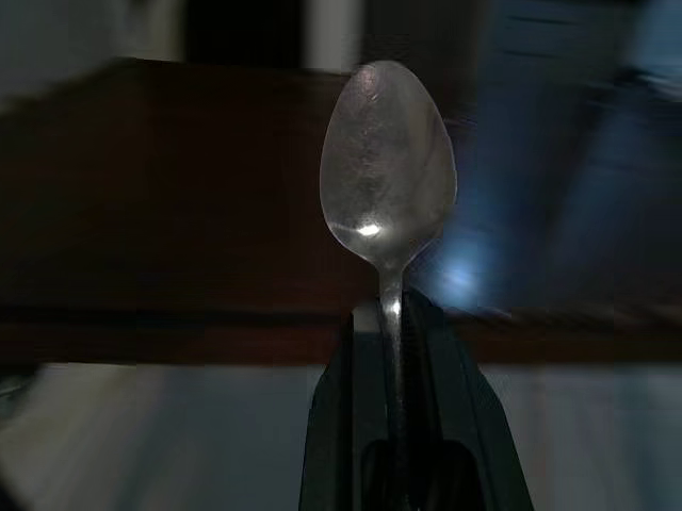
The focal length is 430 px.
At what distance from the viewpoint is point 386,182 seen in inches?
4.87

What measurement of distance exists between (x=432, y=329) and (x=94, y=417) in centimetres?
98.2

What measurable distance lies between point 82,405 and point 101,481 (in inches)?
6.92

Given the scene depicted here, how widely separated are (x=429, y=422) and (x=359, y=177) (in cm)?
7.4

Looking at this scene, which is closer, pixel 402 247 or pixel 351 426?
pixel 351 426

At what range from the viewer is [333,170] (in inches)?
5.12

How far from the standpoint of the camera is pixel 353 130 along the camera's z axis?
12.8cm

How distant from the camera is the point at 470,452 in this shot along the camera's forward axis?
6.8cm

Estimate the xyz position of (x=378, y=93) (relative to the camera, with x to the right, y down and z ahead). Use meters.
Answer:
(0.011, -0.046, 0.126)

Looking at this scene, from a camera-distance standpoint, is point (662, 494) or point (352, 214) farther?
point (662, 494)

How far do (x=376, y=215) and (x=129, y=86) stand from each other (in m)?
0.851

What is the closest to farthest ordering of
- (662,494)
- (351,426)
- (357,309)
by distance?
(351,426)
(357,309)
(662,494)

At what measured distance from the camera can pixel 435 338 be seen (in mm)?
85

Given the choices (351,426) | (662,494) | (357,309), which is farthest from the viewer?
(662,494)

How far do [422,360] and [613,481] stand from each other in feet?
3.197

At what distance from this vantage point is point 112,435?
836 millimetres

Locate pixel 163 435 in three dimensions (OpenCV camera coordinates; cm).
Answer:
(-34.6, 36.2, 84.2)

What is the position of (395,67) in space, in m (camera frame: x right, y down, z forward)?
(0.019, -0.063, 0.149)

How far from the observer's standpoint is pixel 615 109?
916 mm

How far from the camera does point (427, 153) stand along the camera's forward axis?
4.90 inches

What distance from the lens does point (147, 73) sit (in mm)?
854

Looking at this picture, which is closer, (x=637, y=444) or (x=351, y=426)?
(x=351, y=426)

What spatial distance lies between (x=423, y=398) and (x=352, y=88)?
0.094 meters
